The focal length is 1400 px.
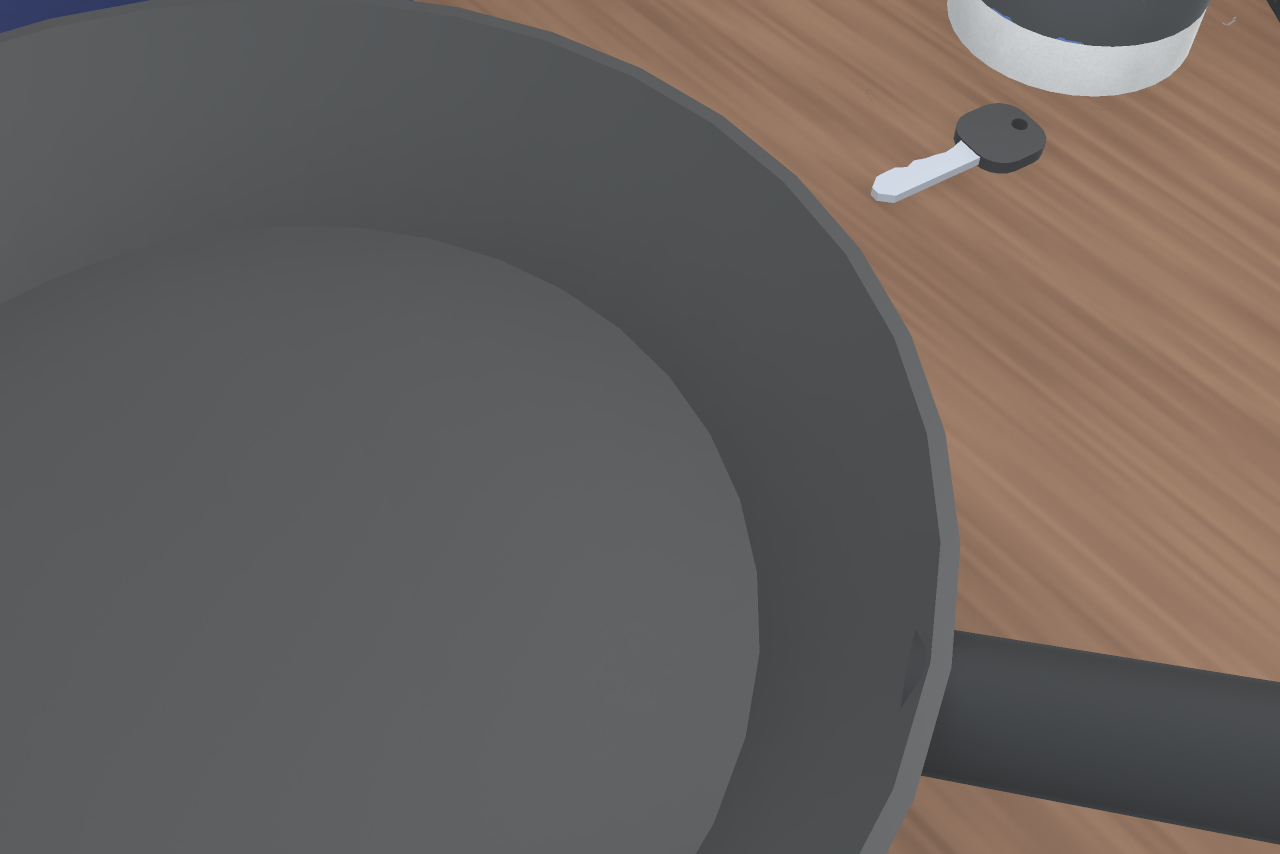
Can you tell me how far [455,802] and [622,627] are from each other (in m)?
0.042

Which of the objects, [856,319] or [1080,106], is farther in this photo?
[1080,106]

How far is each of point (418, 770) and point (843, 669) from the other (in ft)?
0.237

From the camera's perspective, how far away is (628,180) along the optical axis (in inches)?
11.07

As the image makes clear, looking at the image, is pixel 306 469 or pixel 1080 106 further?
pixel 1080 106

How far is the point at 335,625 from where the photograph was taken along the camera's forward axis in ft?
0.815

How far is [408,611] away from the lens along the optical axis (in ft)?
0.821

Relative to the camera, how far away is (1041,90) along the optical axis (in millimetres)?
343

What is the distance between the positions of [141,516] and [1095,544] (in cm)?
17.9

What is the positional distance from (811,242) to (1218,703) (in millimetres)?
106

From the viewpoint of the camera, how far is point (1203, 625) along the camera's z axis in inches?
10.06

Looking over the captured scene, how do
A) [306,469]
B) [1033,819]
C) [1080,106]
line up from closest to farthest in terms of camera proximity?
[1033,819] → [306,469] → [1080,106]

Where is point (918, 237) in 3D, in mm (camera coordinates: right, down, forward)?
(62, -42, 313)

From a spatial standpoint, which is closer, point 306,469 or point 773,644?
point 773,644

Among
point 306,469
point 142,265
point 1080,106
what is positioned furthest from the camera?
point 1080,106

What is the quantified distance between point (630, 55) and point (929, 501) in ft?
0.570

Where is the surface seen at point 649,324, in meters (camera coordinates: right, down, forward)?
(0.002, -0.021, 0.285)

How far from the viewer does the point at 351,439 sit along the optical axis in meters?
0.273

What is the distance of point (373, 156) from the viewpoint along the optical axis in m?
0.300

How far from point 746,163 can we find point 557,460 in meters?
0.067

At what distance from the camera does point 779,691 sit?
0.234 m

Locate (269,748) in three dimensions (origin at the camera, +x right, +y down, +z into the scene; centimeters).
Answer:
(-6.2, 5.4, 23.4)

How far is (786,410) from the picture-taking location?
25.7 cm
